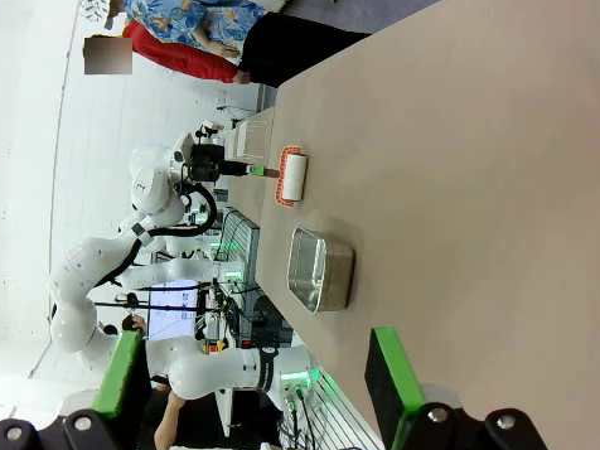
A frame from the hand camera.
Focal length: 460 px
Check whether the distance from the camera to pixel <62, 130> is below 2 m.
=> no
Please compare pixel <141, 96> and pixel <175, 378> and say which is nearer to the camera.
=> pixel <175, 378>
Estimate the distance that separates pixel <141, 96> and pixel <62, 130>. Measure in metres. Roughly is fine.
=> 0.8
Distance from pixel <226, 375> to pixel <75, 38> in metres? Roughly is fine.
=> 3.8
Which is farther out, pixel <579, 190> or pixel <75, 38>?
=> pixel <75, 38>
Which is the far one, pixel <63, 83> or pixel <226, 375>?
=> pixel <63, 83>
Give the 3D distance separating pixel <579, 190> and pixel <175, 378>. Measure in metres. Roughly is fine.
=> 1.0
